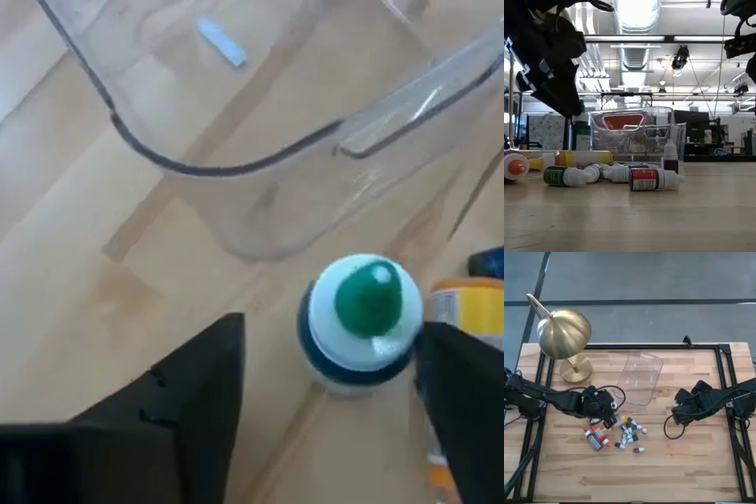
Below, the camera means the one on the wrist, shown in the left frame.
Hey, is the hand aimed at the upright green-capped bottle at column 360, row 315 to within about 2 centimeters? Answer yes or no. Yes.
